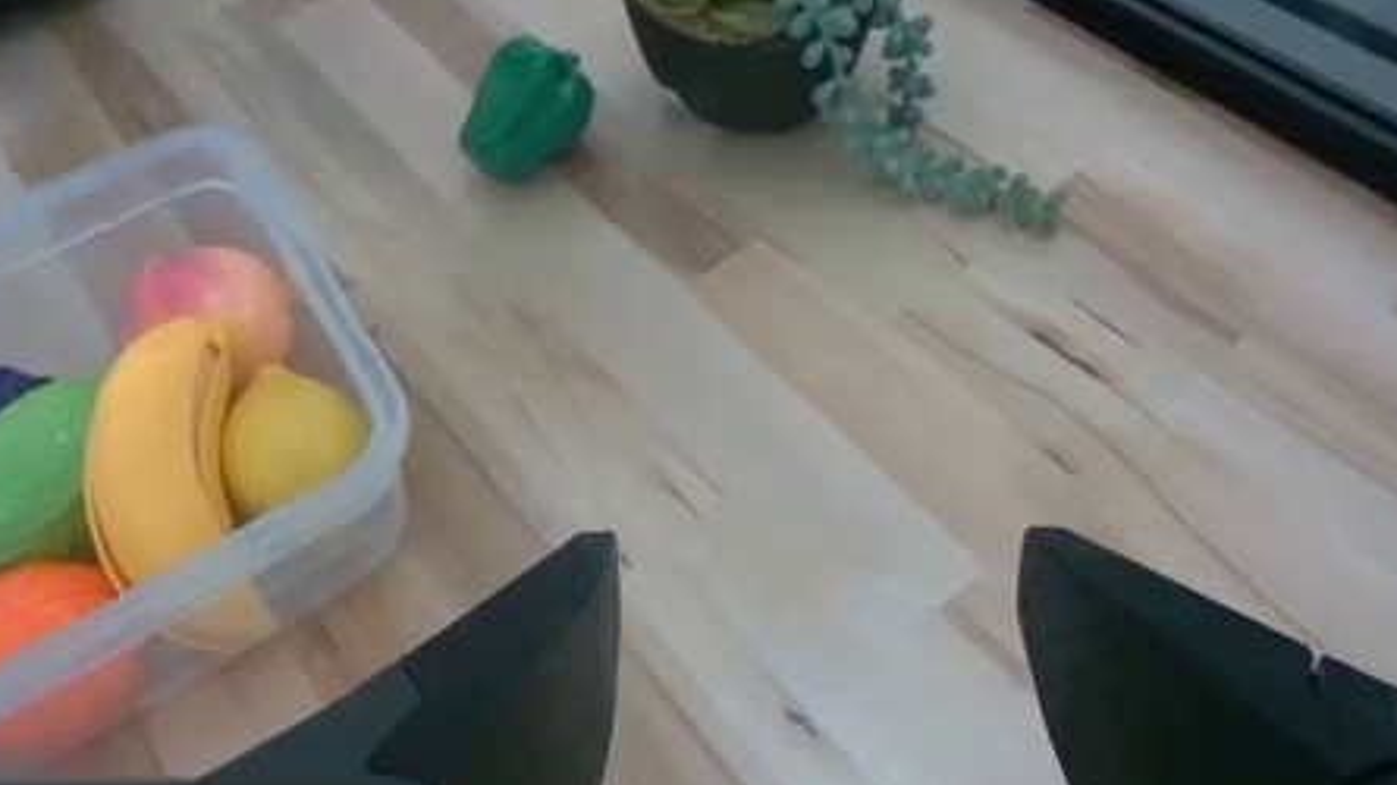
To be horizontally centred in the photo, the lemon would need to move right.
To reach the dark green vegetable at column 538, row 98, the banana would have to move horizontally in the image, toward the right.
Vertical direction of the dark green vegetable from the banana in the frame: up
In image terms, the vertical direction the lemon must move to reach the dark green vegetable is up.
